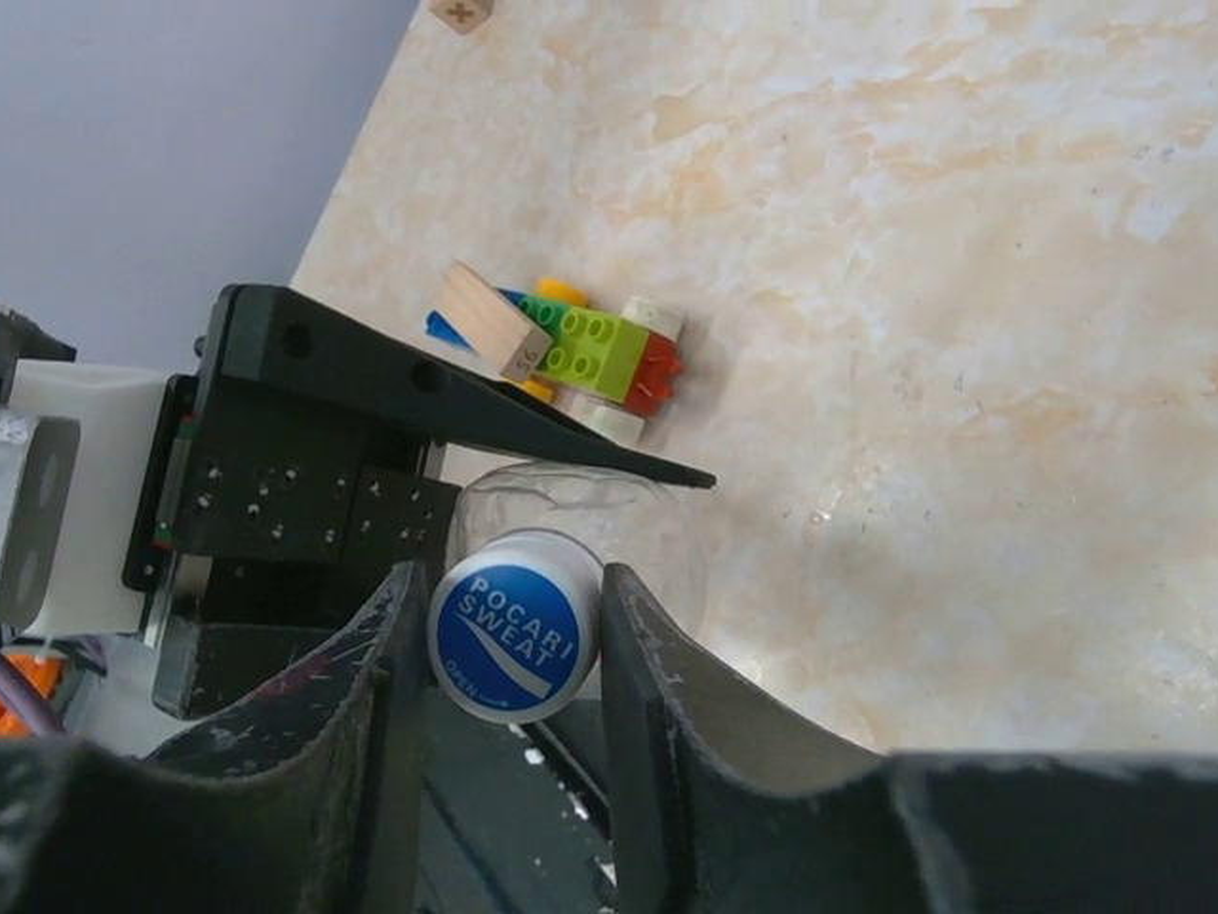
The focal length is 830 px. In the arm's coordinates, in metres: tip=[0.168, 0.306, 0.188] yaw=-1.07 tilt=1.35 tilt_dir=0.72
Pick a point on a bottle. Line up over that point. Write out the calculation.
Bottle: at (522, 551)
Going straight down, the gripper lands at: (901, 677)
Gap right in the image ~ 0.012 m, ignoring height (the point only appears left of the landing spot because of the viewpoint)
Gap up in the image ~ -0.001 m
Image right, in the arm's axes = (cos(yaw), sin(yaw)) = (cos(-1.07), sin(-1.07)) = (0.480, -0.877)
Image up, in the arm's axes = (-sin(yaw), cos(yaw)) = (0.877, 0.480)
Move = gap right * image right + gap up * image up = 0.012 * (0.480, -0.877) + (-0.001) * (0.877, 0.480) = (0.005, -0.011) m
Goal = tip + move = (0.168, 0.306) + (0.005, -0.011) = (0.173, 0.295) m
Distance to move = sqrt(0.005**2 + (-0.011)**2) = 0.012 m
Lined up before moving (within 0.02 m)? 0.012 < 0.02, so yes
